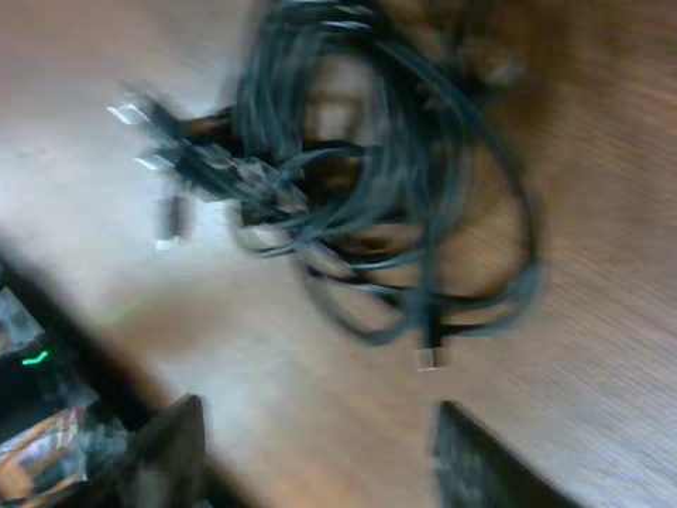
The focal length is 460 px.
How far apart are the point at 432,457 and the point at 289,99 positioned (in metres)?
0.154

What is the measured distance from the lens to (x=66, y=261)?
35.2cm

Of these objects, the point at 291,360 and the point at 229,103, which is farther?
the point at 291,360

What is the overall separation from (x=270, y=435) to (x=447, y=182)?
7.24 inches

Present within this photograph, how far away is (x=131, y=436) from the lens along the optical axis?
32.9 cm

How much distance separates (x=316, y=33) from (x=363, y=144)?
0.040m

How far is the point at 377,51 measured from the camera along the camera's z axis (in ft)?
0.448

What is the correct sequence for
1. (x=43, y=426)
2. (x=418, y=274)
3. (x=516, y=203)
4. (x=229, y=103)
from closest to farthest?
(x=516, y=203) → (x=418, y=274) → (x=229, y=103) → (x=43, y=426)

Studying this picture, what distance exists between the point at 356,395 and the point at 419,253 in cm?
8.2

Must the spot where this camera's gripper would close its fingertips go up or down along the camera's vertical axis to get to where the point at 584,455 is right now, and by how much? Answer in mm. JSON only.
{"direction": "down", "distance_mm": 31}

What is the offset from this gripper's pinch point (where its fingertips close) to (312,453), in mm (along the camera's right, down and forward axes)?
(-10, 70, 145)

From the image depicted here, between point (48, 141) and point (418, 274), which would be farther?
point (48, 141)

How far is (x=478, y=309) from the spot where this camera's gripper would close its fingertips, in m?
0.081

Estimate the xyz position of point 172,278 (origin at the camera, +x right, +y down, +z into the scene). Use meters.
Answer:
(-0.097, 0.014, 0.266)

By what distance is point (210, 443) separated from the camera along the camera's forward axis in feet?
0.999

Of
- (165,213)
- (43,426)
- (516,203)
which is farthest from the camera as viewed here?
(43,426)

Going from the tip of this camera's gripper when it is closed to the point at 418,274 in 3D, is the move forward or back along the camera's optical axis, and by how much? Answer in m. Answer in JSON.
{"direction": "forward", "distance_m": 0.068}

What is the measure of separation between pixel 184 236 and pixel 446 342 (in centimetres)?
15.1

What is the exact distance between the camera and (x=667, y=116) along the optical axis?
0.111 meters

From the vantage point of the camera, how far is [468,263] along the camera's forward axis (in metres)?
0.154

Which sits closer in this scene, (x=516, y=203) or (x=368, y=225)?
(x=516, y=203)

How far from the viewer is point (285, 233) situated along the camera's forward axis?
196mm

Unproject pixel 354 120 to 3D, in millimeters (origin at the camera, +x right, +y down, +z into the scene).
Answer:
(6, -47, 161)

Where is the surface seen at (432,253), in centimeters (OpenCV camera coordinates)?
(3.2, 0.0, 15.6)

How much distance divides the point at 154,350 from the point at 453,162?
25.1 cm

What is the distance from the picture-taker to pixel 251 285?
225 mm

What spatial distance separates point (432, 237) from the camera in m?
0.153
